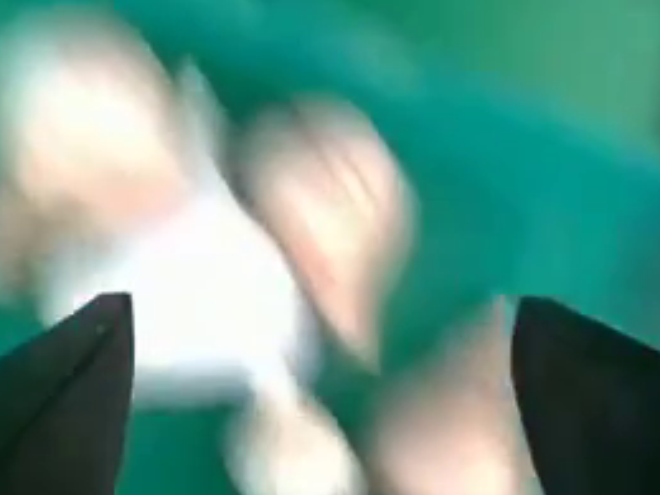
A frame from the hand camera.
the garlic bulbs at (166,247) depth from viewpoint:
7.0 in
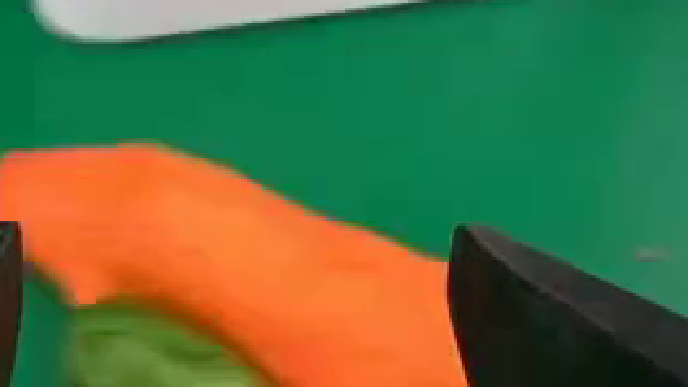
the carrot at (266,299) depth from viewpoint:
6.1 in
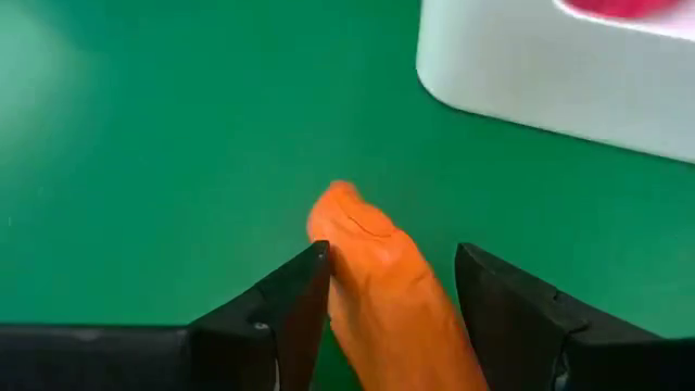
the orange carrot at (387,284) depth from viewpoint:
3.9 in
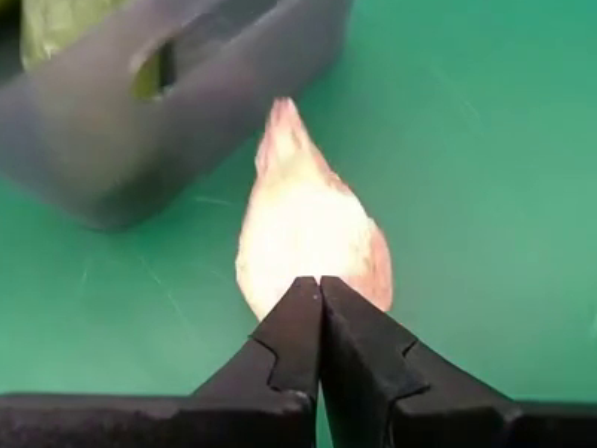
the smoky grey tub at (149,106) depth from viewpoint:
4.5 in
